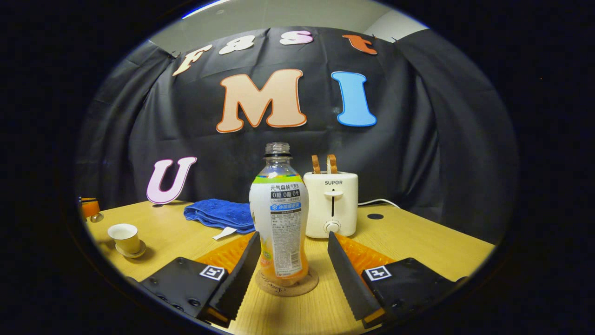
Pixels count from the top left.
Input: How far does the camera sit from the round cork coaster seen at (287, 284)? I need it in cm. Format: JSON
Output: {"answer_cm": 16}
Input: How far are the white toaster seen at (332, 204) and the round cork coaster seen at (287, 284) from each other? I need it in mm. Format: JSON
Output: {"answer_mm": 204}
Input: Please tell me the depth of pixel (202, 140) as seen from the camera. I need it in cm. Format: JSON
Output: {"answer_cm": 64}
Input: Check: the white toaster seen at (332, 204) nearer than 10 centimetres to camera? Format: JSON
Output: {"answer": false}
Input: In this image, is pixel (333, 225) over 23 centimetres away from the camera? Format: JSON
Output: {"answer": true}
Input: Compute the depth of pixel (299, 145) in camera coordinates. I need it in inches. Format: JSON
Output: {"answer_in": 24}
